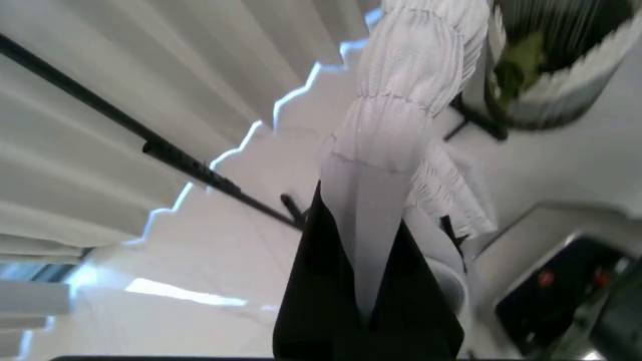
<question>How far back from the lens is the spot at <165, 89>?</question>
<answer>Close to 45.6 inches.</answer>
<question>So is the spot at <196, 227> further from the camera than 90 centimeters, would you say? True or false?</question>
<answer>True.</answer>
